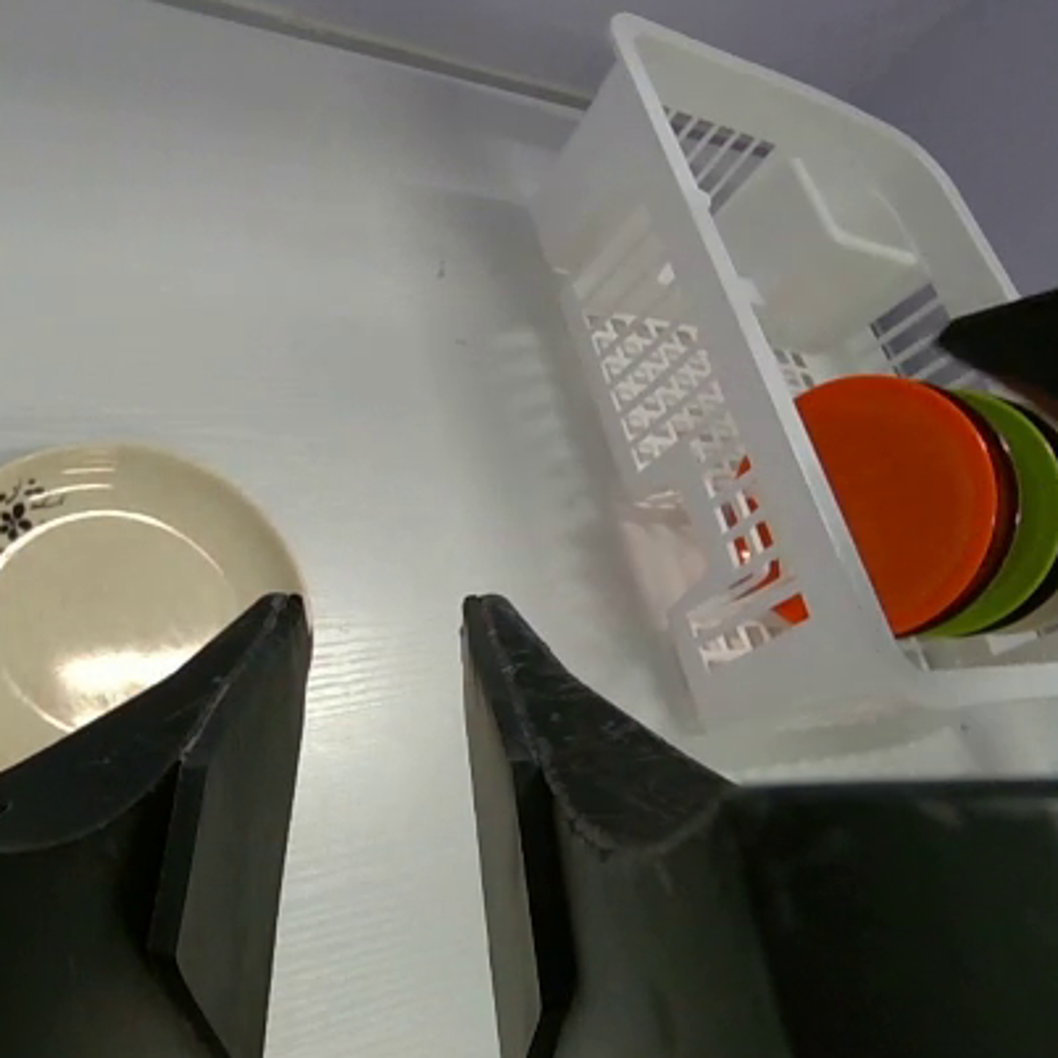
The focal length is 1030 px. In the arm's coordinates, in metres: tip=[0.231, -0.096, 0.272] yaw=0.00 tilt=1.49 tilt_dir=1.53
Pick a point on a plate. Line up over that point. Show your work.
Plate: at (77, 575)
Going straight down, the gripper lands at: (29, 936)
Error right in the picture: about -0.009 m, ignoring height (the point only appears right of the landing spot because of the viewpoint)
Error up in the picture: about 0.132 m
Picture right, in the arm's axes = (cos(yaw), sin(yaw)) = (cos(0.00), sin(0.00)) = (1.000, 0.000)
Picture up, in the arm's axes = (-sin(yaw), cos(yaw)) = (0.000, 1.000)
Move = error right * picture right + error up * picture up = -0.009 * (1.000, 0.000) + 0.132 * (0.000, 1.000) = (-0.009, 0.132) m
New position = tip + move = (0.231, -0.096) + (-0.009, 0.132) = (0.222, 0.036) m
Length of the move = sqrt((-0.009)^2 + 0.132^2) = 0.132 m
Lined up to begin with (within 0.02 m)? 0.132 >= 0.02, so no
